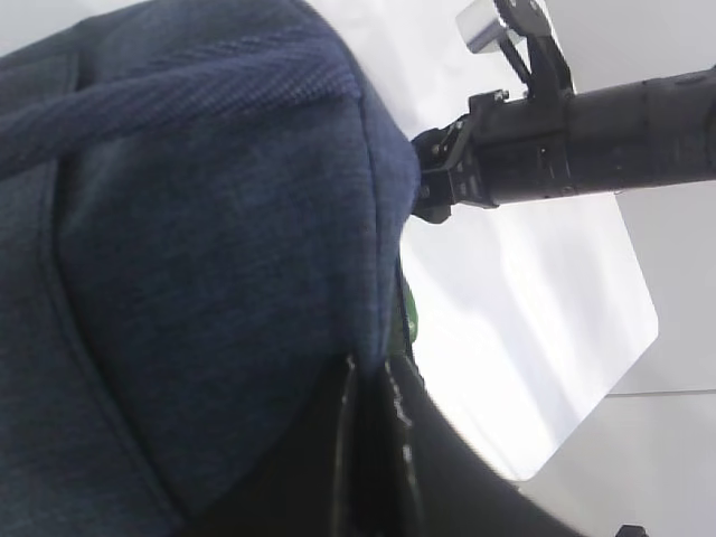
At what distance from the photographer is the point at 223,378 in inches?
4.57

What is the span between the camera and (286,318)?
114mm

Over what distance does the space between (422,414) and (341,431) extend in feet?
0.042

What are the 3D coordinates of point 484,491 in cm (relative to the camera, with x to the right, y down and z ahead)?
(1.5, 2.8, 6.5)

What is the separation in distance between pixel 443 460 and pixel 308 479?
1.8 centimetres

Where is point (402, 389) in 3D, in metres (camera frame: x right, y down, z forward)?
(0.008, 0.024, 0.094)

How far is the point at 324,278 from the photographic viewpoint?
0.113m

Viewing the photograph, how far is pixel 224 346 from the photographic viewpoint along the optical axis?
0.116 meters

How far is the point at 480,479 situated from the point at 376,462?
0.026 m

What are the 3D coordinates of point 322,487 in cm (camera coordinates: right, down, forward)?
(-0.4, 2.9, 6.7)

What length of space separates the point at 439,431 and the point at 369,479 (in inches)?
0.71

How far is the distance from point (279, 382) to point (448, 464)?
0.052 m

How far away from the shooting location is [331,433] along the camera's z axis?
3.15 inches

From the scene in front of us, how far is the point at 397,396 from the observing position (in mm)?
92

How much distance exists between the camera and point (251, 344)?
11.5 centimetres

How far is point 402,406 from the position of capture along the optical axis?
0.089 m

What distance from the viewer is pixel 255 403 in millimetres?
116
